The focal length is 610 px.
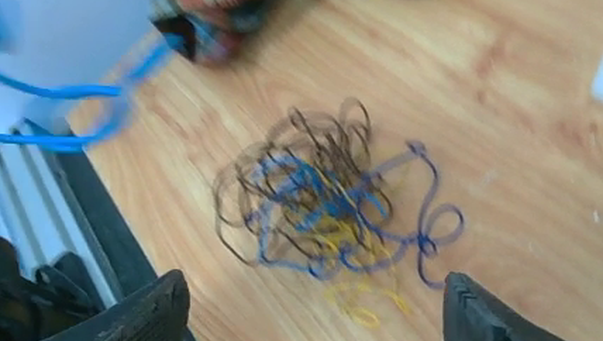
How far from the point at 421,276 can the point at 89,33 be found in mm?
455

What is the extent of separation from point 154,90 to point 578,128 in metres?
0.378

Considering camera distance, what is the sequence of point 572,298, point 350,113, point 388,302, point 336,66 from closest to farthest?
point 572,298, point 388,302, point 350,113, point 336,66

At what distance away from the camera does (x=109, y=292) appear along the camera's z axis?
48.1 centimetres

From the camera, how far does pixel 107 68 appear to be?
2.218 feet

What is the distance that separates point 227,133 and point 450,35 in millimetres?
193

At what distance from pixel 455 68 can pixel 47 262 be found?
0.377m

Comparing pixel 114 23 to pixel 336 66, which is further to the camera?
pixel 114 23

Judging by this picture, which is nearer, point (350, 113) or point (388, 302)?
point (388, 302)

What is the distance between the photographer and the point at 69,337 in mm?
102

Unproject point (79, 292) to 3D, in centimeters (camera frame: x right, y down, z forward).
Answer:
(-17.3, 9.6, 48.1)

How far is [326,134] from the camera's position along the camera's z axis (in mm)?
451

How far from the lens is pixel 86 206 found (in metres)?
0.554

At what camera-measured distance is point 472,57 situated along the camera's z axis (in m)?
0.425

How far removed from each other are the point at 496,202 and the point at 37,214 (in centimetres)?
41.9

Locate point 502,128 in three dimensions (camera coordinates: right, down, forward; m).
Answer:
(0.130, -0.027, 0.386)

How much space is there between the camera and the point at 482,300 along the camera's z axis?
11.8cm

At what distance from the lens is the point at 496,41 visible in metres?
0.422

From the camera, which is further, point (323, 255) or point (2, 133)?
point (2, 133)

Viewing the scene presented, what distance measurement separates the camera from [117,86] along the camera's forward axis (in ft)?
2.014

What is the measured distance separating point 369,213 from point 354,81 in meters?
0.116

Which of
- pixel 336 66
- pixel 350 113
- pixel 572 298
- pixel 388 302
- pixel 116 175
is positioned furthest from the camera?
pixel 116 175

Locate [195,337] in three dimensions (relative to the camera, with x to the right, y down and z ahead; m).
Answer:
(-0.076, 0.121, 0.437)
